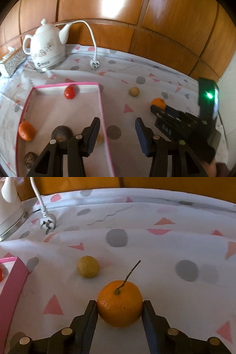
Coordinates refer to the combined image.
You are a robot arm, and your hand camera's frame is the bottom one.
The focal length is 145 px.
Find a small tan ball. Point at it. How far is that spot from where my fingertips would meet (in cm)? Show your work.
Where the fingertips would meet: pixel (120, 305), depth ≈ 12.9 cm
Small tan ball: pixel (87, 266), depth ≈ 15.8 cm
Ahead = object depth - fingertip depth = 15.8 - 12.9 = 2.9 cm
Right of the fingertips ≈ -3.6 cm
Down from the fingertips ≈ -3.6 cm
Straight-line distance = √(ahead² + right² + down²) = √(2.9² + (-3.6)² + (-3.6)²) = 5.9 cm
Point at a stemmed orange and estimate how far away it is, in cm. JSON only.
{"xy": [119, 303], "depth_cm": 10.2}
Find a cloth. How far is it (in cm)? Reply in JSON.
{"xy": [193, 247], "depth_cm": 16.5}
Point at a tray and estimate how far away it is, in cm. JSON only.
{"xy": [3, 301], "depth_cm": 12.4}
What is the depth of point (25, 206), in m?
0.353
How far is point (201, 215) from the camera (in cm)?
22.0
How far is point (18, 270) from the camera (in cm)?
16.0
